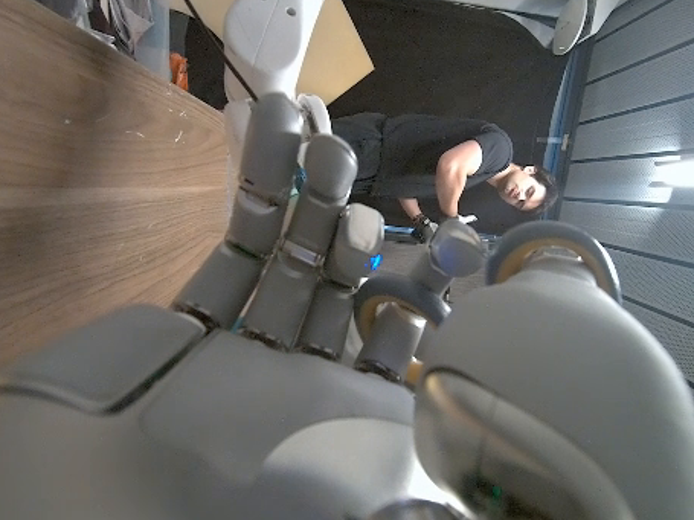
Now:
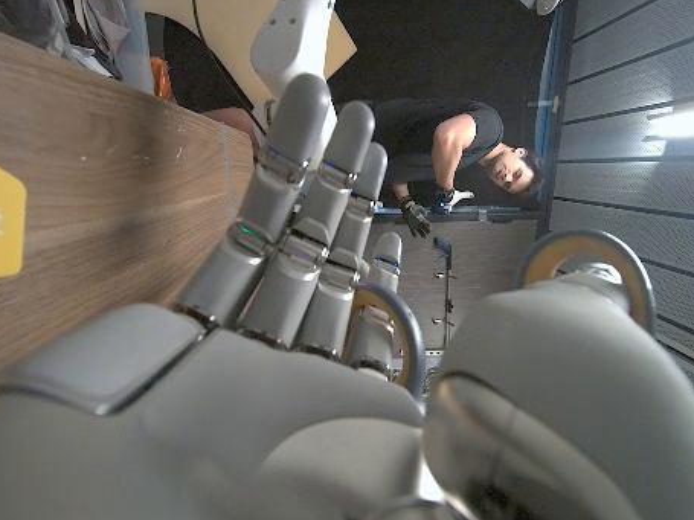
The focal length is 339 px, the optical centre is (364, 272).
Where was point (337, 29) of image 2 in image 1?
[357, 47]
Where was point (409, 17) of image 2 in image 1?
[428, 43]
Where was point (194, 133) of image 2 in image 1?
[197, 120]
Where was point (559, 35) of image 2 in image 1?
[572, 76]
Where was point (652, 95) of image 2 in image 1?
[660, 142]
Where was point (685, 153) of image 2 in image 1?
[691, 202]
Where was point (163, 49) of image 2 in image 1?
[184, 47]
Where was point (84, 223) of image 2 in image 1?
[59, 189]
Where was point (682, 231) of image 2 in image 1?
[684, 279]
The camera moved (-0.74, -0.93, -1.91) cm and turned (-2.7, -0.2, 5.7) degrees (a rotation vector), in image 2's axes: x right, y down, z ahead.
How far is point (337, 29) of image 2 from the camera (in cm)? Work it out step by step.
In image 1: (357, 47)
Lens distortion: small, but non-square pixels can throw off triangulation
Depth by eye ≈ 164.3 cm
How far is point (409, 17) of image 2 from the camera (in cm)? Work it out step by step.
In image 1: (428, 43)
Lens distortion: small, but non-square pixels can throw off triangulation
Depth by eye ≈ 184.7 cm
